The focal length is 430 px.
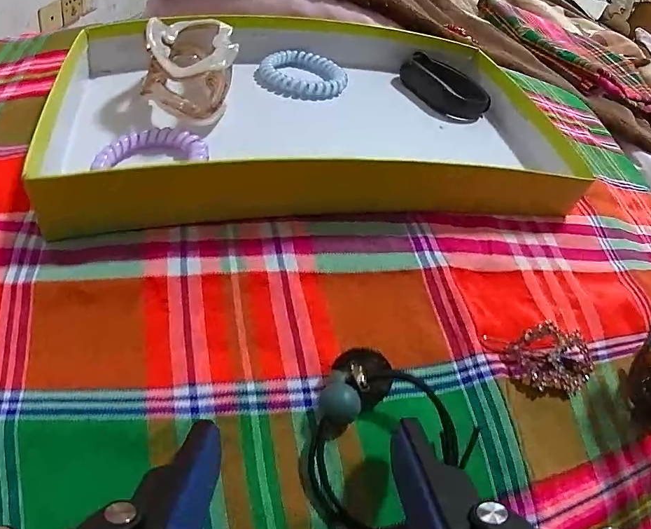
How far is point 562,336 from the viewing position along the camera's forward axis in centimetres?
15.6

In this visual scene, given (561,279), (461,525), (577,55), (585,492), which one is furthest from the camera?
(577,55)

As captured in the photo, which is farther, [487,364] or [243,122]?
[243,122]

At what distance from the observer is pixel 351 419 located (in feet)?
0.406

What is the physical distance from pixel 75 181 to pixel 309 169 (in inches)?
3.28

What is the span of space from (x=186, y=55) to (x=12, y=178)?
0.354ft

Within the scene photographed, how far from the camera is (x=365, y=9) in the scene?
0.412 meters

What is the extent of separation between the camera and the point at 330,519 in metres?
0.110

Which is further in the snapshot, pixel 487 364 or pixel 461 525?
pixel 487 364

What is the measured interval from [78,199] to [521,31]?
2.433 feet

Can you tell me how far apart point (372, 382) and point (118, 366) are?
0.081 meters

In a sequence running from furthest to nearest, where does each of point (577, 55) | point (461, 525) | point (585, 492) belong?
point (577, 55) → point (585, 492) → point (461, 525)

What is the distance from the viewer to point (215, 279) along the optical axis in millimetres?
150

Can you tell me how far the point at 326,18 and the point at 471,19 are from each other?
29.5 centimetres

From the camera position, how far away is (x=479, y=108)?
264mm

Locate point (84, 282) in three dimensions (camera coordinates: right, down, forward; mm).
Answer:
(-86, 4, 137)

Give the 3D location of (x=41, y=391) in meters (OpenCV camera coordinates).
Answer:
(-0.090, 0.038, 0.110)

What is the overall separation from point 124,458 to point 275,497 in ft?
0.152

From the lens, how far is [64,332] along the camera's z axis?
0.124 meters

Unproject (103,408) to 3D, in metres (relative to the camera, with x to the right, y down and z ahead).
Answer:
(-0.067, 0.042, 0.113)

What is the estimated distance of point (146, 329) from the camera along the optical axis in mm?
133

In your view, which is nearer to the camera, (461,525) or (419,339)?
(461,525)

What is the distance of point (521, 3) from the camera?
868 mm
